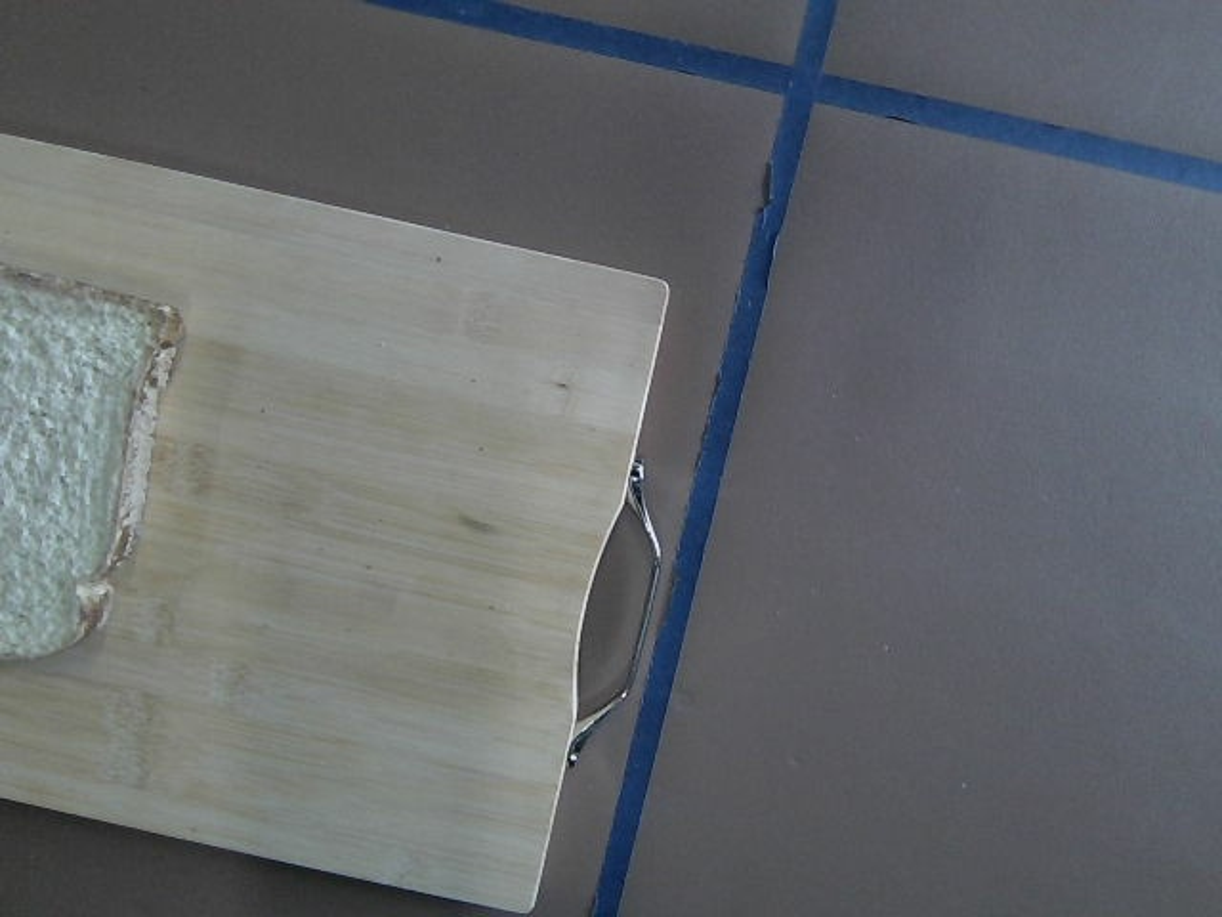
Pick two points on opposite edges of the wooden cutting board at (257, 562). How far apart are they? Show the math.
True span ≈ 24.4 cm
Opposite edges: (197, 839), (336, 209)
Span in the image = √((336 − 197)² + (839 − 209)²) = 645 px
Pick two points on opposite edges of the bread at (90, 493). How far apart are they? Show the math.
True span ≈ 12.5 cm
Opposite edges: (90, 287), (90, 629)
Span in the image = 629 − 287 = 342 px
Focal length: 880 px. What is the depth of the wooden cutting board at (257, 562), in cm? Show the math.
Distance = focal length × true span / span in the image = 880 × 24.4 / 645 = 33.3 cm
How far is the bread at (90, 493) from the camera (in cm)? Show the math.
Distance = focal length × true span / span in the image = 880 × 12.5 / 342 = 32.2 cm
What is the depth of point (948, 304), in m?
0.324
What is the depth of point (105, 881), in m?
0.346
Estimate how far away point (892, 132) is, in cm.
31.8
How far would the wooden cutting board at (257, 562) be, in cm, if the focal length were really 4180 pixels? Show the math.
Distance = focal length × true span / span in the image = 4180 × 24.4 / 645 = 158.1 cm
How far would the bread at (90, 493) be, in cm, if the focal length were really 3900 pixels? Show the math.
Distance = focal length × true span / span in the image = 3900 × 12.5 / 342 = 142.5 cm
